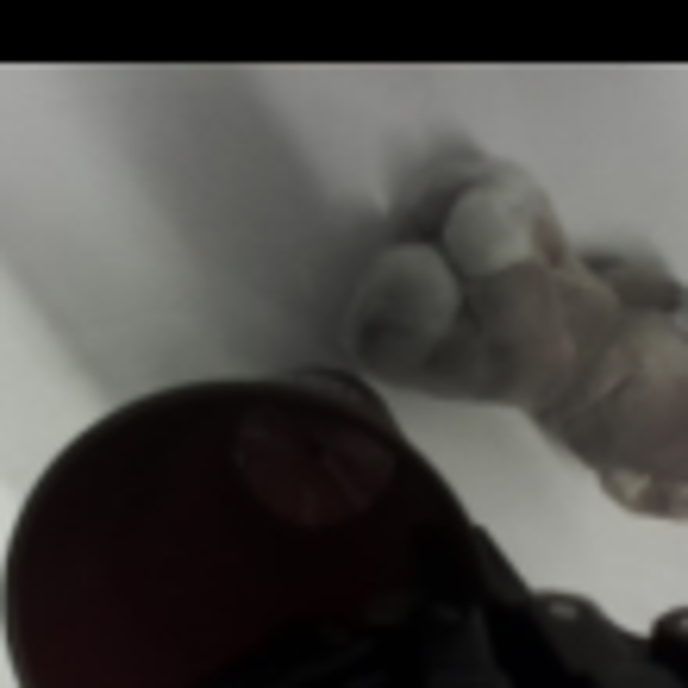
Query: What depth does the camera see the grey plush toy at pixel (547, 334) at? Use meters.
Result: 0.233 m.
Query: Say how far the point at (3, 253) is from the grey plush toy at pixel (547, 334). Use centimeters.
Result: 19.0 cm.
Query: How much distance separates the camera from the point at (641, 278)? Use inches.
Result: 9.8 in.
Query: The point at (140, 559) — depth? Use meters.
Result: 0.181 m.
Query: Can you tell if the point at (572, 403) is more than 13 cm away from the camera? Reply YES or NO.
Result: YES.
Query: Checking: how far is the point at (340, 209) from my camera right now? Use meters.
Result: 0.279 m.
